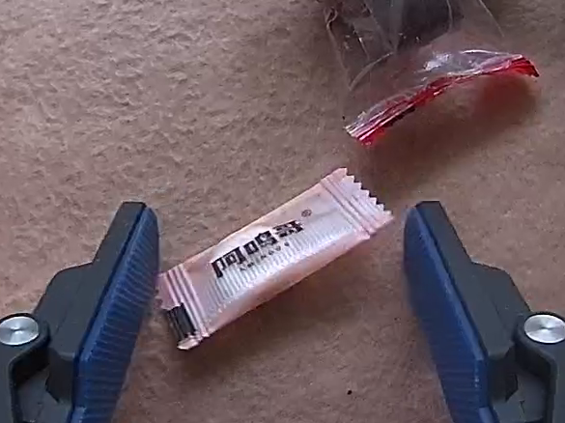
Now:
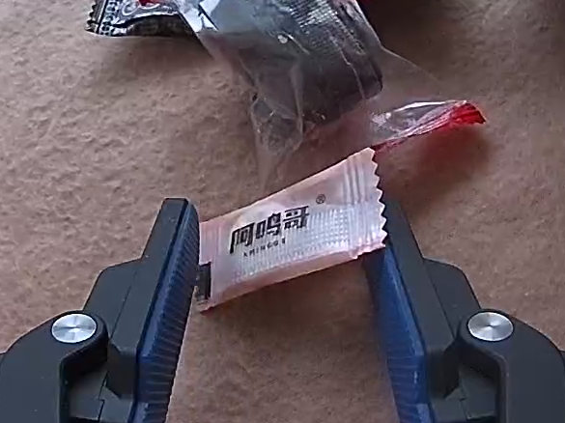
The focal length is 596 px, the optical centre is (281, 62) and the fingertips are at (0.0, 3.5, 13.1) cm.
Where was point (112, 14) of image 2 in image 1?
out of view
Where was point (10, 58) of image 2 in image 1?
out of view
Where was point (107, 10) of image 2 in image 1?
out of view
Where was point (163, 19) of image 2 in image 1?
out of view
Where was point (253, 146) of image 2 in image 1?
[329, 60]
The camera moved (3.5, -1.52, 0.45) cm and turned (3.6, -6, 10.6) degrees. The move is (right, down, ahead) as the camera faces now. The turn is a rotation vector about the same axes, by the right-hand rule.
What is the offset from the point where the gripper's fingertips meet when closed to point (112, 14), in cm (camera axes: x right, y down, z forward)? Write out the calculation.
Same point in image 1: out of view, so can't triangulate
Estimated depth ≈ 17.4 cm
Right of the camera ≈ -5.1 cm
Down from the camera ≈ -1.5 cm
From the fingertips = (right, down, depth) - fingertips = (-5.1, -1.5, 17.4) - (0.0, 3.5, 13.1) = (-5.1, -5.0, 4.3) cm
Between the fingers? no
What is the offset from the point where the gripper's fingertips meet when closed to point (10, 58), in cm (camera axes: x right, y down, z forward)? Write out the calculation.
Same point in image 1: out of view, so can't triangulate
Estimated depth ≈ 18.4 cm
Right of the camera ≈ -9.0 cm
Down from the camera ≈ -0.1 cm
From the fingertips = (right, down, depth) - fingertips = (-9.0, -0.1, 18.4) - (0.0, 3.5, 13.1) = (-9.0, -3.6, 5.3) cm
Between the fingers? no
